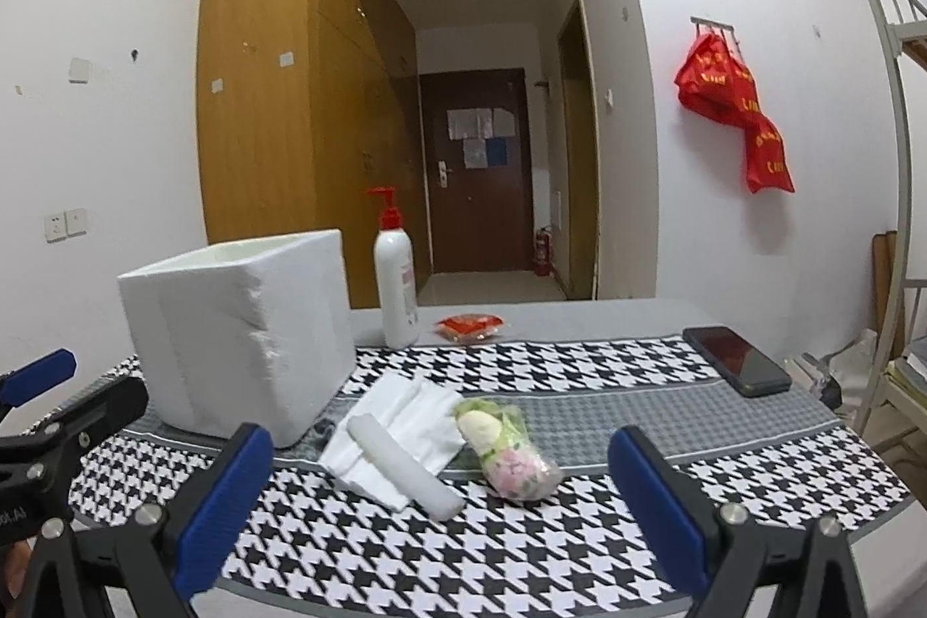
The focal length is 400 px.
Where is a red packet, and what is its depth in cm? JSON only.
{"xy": [472, 326], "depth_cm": 49.8}
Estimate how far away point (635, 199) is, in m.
1.445
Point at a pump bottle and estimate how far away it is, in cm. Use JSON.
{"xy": [397, 285], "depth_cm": 47.8}
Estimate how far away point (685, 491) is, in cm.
7.1
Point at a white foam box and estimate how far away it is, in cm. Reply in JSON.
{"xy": [242, 337], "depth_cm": 27.8}
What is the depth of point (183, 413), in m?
0.320
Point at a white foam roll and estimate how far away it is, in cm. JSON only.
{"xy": [406, 469], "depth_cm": 26.0}
